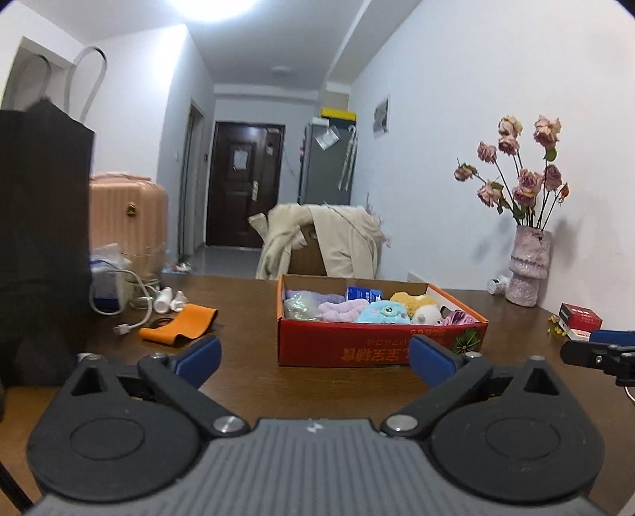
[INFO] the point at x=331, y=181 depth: 3.1 metres
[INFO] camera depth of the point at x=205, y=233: 4.7 metres
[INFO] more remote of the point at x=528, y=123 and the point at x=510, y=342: The point at x=528, y=123
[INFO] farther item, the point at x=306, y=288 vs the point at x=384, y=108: The point at x=384, y=108
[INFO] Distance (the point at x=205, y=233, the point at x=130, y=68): 3.0 metres
